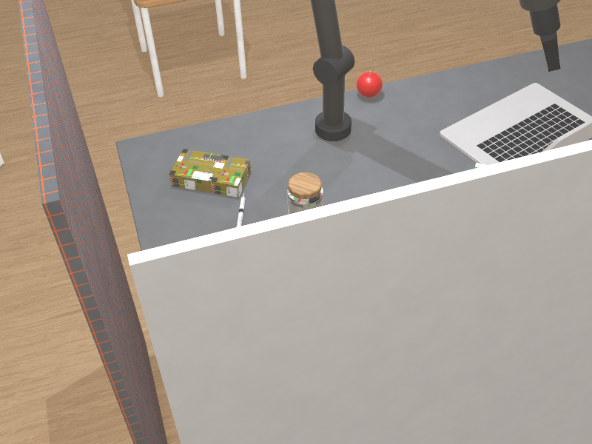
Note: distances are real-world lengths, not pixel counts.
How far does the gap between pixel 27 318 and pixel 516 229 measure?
1797mm

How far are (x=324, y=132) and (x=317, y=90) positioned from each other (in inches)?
61.52

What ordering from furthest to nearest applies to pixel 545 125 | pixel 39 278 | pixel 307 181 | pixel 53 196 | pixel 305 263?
pixel 39 278 > pixel 545 125 > pixel 307 181 > pixel 305 263 > pixel 53 196

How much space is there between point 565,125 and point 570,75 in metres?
0.228

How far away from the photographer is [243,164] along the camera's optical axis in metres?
1.645

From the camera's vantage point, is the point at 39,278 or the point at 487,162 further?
the point at 39,278

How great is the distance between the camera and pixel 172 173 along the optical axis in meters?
1.631

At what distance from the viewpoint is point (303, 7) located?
3748mm

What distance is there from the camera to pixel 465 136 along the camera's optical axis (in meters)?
1.730

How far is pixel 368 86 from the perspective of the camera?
5.973ft

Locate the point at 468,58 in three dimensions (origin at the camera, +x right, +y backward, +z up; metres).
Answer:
(0.788, -3.394, 0.751)

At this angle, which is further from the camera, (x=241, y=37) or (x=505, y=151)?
(x=241, y=37)

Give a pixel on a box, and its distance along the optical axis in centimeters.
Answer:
[210, 172], 162.9 centimeters

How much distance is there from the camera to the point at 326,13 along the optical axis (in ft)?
5.053

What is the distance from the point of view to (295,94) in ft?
10.618

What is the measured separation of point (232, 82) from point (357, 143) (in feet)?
5.524

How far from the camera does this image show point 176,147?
5.736ft

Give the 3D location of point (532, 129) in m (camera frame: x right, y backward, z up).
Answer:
(0.555, -1.740, 0.216)
